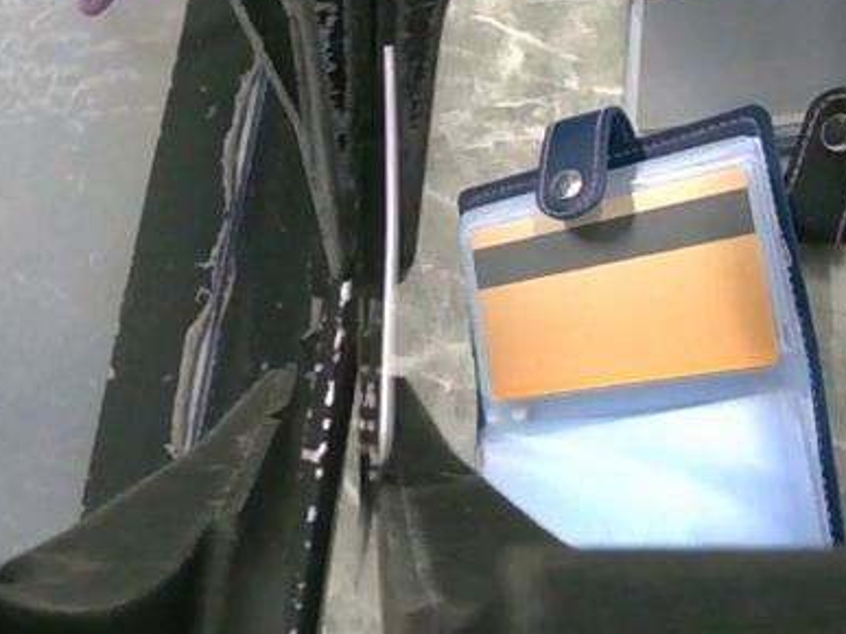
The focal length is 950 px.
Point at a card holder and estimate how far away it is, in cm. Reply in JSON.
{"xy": [656, 447], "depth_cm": 26.3}
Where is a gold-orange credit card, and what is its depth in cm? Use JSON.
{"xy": [626, 294], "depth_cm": 27.4}
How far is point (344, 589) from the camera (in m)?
0.316
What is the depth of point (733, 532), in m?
0.245
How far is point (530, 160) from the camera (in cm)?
33.1
